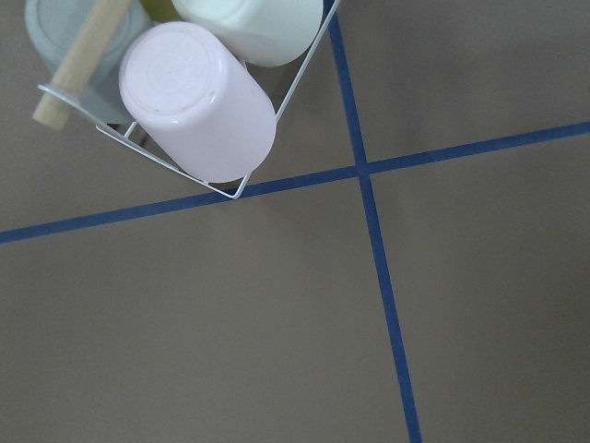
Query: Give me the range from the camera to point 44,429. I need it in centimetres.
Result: ~36.6 cm
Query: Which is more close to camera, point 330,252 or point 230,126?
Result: point 230,126
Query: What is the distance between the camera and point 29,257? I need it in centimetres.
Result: ~37.2 cm
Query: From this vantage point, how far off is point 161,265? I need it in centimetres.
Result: ~36.9 cm
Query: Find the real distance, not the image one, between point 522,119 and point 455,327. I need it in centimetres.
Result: ~18.6 cm
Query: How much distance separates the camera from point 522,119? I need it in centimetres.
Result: ~36.7 cm
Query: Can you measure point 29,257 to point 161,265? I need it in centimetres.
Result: ~11.6 cm
